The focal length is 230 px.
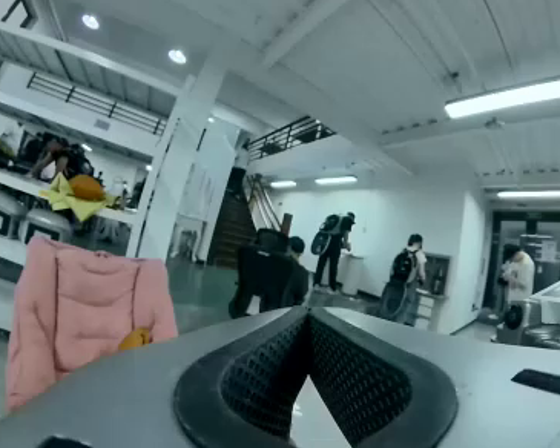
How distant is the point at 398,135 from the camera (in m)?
2.743

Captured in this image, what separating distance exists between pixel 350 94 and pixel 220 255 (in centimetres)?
336.3

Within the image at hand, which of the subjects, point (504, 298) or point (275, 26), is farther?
point (504, 298)

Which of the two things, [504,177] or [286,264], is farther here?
[504,177]

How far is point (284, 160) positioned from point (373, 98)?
2.763 m

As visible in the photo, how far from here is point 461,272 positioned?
2.951m

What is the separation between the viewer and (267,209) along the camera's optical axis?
4.952 metres

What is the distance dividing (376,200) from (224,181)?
112.81 inches

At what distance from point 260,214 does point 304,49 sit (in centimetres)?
354.1

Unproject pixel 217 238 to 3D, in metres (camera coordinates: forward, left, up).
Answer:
(4.225, 1.147, -0.275)

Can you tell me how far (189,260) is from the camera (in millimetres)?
4003

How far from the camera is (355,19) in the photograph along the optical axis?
4.390 feet

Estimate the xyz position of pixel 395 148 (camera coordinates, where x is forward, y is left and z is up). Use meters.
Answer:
(3.116, -1.733, 1.130)

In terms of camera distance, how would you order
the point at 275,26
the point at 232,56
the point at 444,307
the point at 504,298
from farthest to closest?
the point at 504,298, the point at 444,307, the point at 232,56, the point at 275,26

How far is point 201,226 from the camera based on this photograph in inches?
157.34

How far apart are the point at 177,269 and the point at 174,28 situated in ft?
9.980

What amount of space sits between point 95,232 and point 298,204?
4.485 meters

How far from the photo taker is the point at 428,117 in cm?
226.0

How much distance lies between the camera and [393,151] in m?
3.208

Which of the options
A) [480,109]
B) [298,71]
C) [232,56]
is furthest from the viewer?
[298,71]

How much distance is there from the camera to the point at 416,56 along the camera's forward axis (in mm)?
1463

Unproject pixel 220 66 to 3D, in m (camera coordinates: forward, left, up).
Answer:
(1.829, 0.582, 1.426)

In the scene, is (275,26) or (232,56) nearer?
(275,26)
